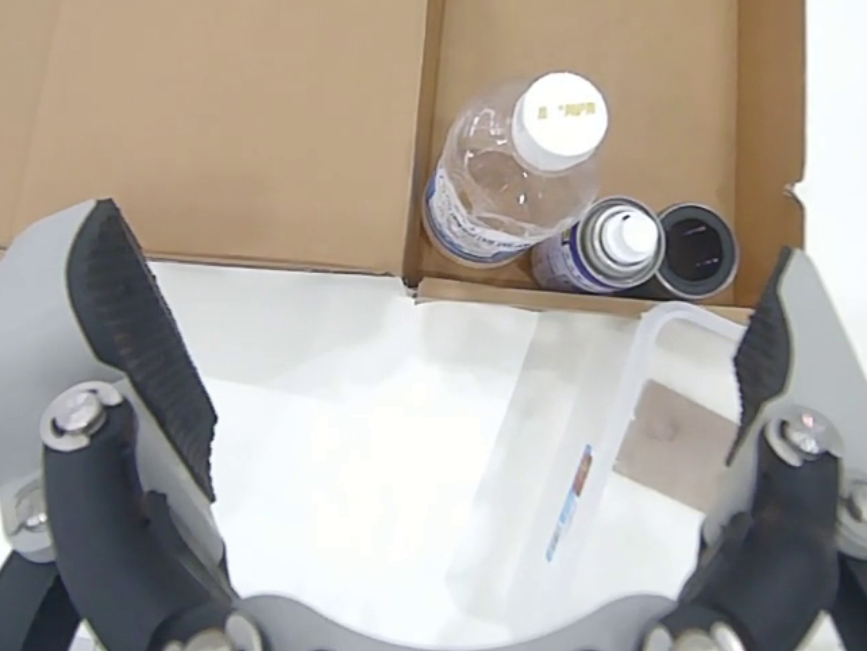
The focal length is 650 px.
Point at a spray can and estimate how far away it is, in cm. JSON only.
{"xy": [609, 250], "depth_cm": 29.4}
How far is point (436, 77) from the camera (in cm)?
39.4
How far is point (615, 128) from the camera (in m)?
0.413
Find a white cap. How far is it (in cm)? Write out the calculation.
Location: (555, 126)
Edges: (559, 72), (559, 170)
Size in pixels = 170 - 72 = 98 px
Physical size ≈ 3.4 cm
Distance from the camera = focal length * physical size / size in pixels = 650 * 3.4 / 98 = 22.6 cm
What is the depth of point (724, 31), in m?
0.434
